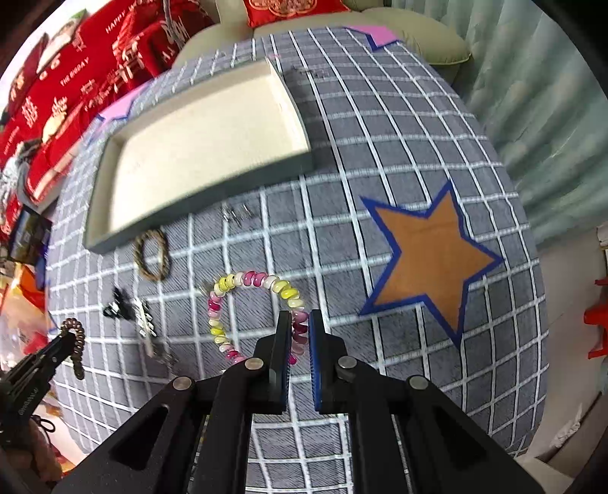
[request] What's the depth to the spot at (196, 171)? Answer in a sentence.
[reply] Measured from the camera, the spot at (196, 171) is 9.2 in away.
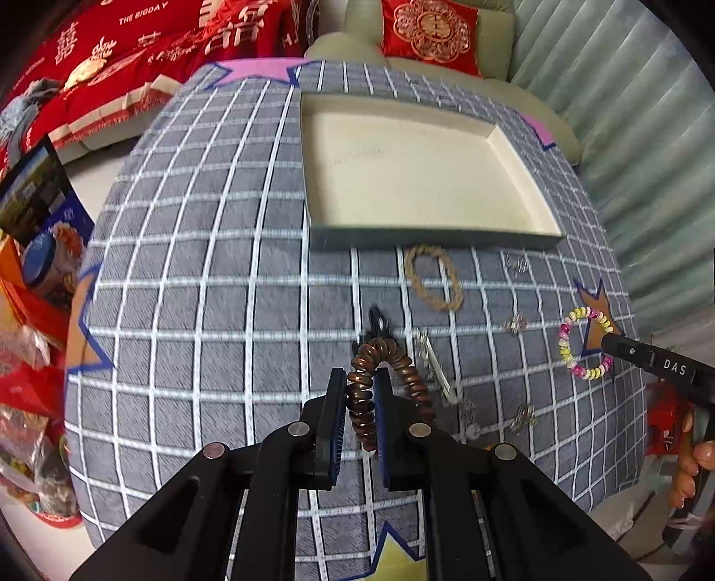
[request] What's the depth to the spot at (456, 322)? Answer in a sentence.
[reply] Measured from the camera, the spot at (456, 322) is 8.8 in away.
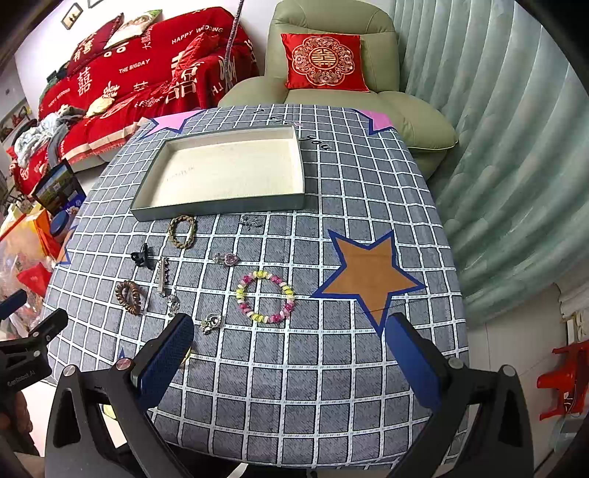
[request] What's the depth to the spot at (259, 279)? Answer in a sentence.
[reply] Measured from the camera, the spot at (259, 279) is 11.3 in away.
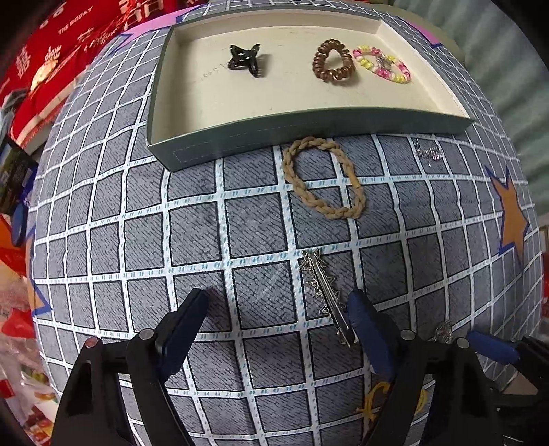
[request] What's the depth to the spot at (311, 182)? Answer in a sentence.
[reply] Measured from the camera, the spot at (311, 182) is 5.2 in away.
